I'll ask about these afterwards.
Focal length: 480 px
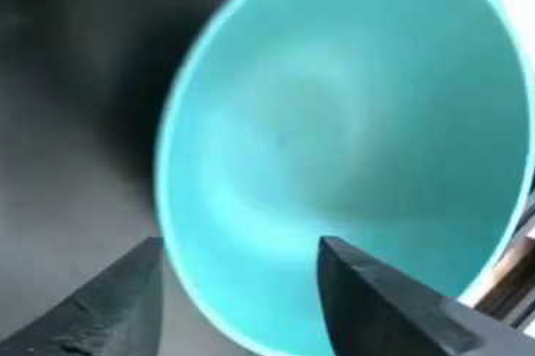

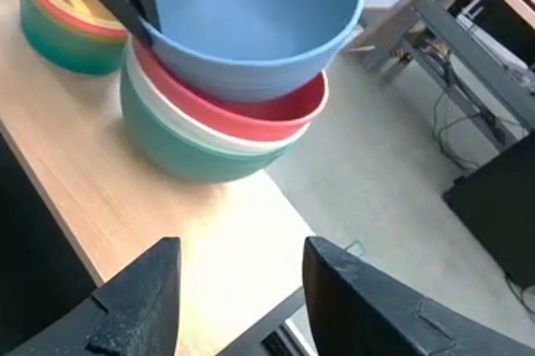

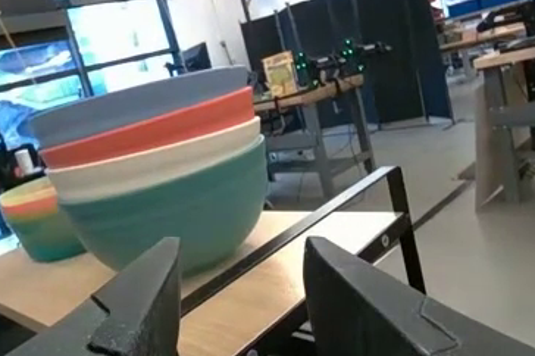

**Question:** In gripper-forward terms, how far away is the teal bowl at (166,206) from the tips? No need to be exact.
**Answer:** about 157 mm

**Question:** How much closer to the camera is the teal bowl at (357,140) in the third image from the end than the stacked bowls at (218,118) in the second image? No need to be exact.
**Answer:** 66 mm

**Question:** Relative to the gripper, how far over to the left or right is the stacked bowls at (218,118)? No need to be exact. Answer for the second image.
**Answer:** 5 mm to the left

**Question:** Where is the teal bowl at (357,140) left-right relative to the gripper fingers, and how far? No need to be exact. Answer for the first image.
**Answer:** 62 mm to the right

